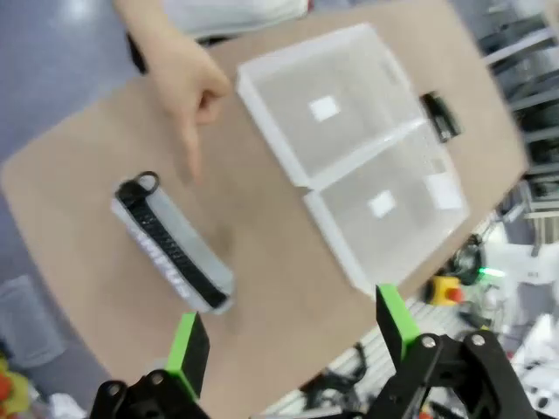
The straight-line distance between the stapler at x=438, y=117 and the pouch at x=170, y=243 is 602 millimetres.
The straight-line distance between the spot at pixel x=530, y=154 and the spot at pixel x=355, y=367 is 2609 millimetres.
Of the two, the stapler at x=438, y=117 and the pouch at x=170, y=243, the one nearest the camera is the pouch.
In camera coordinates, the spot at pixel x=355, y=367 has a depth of 709 millimetres.
